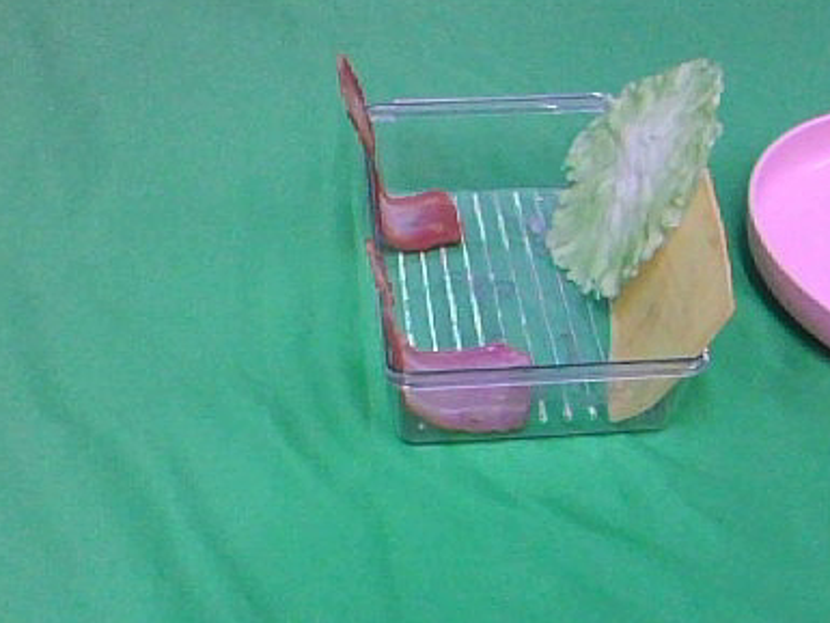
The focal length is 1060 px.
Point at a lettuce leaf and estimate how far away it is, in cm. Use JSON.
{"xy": [634, 160], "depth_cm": 50.9}
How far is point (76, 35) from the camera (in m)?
0.651
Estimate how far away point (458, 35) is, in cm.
66.9
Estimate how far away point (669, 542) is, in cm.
43.1
